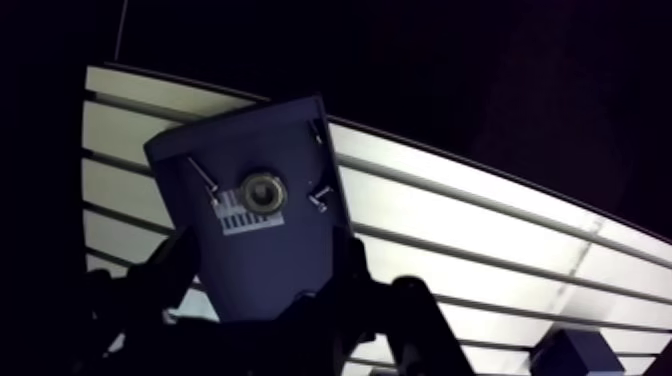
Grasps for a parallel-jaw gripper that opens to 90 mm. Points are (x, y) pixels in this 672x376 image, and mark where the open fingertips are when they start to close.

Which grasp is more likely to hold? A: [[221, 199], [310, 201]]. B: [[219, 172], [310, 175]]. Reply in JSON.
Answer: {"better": "A", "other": "slips"}

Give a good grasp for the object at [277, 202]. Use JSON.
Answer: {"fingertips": [[229, 178], [300, 203]]}

